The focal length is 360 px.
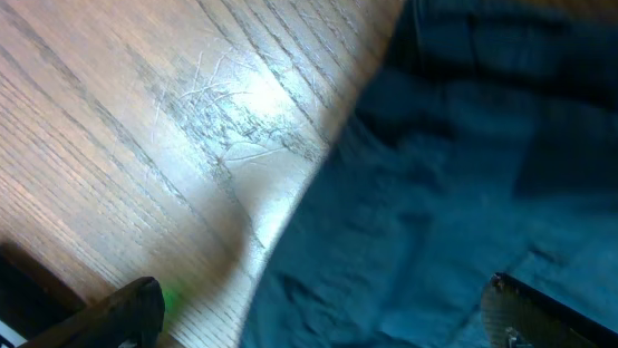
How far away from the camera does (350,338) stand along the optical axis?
20.3 cm

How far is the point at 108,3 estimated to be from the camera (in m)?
0.155

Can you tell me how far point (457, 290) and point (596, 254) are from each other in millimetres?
62

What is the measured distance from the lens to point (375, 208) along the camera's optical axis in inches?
6.61

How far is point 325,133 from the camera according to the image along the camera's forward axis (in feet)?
0.521

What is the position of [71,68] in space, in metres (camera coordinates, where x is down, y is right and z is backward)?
(-0.049, -0.111, -0.171)

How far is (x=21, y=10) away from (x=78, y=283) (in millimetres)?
157

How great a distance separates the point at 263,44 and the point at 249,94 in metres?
0.022

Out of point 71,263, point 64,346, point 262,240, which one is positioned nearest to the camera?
point 64,346

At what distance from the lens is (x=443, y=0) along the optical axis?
0.129 m

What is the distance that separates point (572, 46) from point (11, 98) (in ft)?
0.826

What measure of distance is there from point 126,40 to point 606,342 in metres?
0.186

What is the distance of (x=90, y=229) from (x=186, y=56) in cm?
12.0

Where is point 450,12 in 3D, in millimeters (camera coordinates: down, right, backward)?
(-60, 52, -130)

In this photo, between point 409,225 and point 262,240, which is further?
point 262,240

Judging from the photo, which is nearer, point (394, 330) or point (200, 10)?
point (200, 10)

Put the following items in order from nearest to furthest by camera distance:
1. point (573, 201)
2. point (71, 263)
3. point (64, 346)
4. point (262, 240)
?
1. point (64, 346)
2. point (573, 201)
3. point (262, 240)
4. point (71, 263)

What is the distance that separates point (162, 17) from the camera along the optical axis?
15.3cm

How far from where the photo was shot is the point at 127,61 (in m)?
0.164

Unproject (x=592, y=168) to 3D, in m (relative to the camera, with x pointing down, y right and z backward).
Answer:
(-0.002, 0.114, -0.140)

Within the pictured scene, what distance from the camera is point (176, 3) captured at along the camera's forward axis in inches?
5.87

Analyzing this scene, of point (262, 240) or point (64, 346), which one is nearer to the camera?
point (64, 346)

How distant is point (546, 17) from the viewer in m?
0.124
